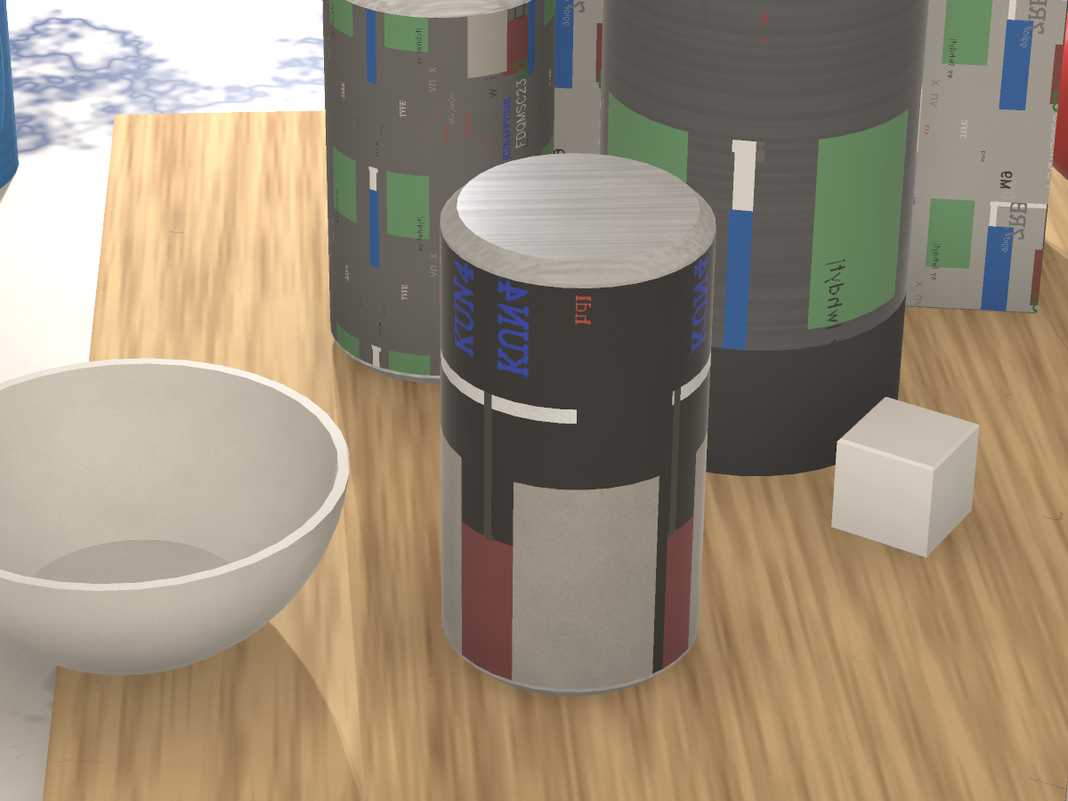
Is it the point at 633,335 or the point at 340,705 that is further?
the point at 340,705

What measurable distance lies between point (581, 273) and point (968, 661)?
158 mm

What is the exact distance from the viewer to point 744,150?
32.97 inches

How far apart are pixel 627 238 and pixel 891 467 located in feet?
0.445

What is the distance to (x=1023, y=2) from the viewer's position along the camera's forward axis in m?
0.921

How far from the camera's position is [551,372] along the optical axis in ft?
2.440

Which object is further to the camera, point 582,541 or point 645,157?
point 645,157

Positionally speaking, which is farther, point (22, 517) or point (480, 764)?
point (22, 517)

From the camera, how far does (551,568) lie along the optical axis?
770mm

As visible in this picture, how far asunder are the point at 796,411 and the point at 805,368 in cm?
1.3

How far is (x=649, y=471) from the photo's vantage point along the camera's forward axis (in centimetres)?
76.2

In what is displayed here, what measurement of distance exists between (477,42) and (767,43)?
0.304ft

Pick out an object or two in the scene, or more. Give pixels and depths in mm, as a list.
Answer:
- can [574,420]: 749 mm
- block [904,476]: 842 mm

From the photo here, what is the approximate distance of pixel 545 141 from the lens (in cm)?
90.9

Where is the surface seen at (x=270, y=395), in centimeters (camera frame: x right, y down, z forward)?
(-6.9, -0.1, 83.7)

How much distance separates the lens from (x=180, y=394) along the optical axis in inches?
33.39

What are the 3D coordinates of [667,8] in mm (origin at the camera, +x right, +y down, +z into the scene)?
(35, -102, 828)

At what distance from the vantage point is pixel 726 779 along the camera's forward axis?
2.508 feet
